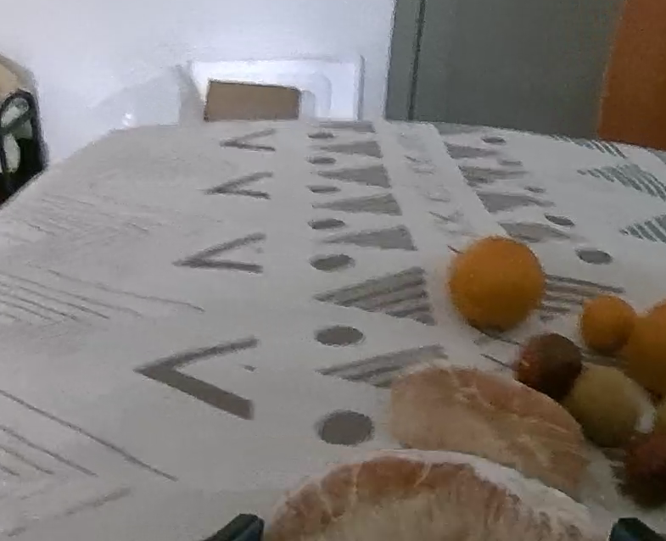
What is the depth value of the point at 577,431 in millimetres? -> 178 millimeters
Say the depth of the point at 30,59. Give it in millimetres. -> 1560 millimeters
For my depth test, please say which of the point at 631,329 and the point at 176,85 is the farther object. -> the point at 176,85
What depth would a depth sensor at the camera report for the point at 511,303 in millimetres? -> 236 millimeters
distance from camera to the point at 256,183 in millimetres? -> 364 millimeters
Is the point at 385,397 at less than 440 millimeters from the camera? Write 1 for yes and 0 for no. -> 1
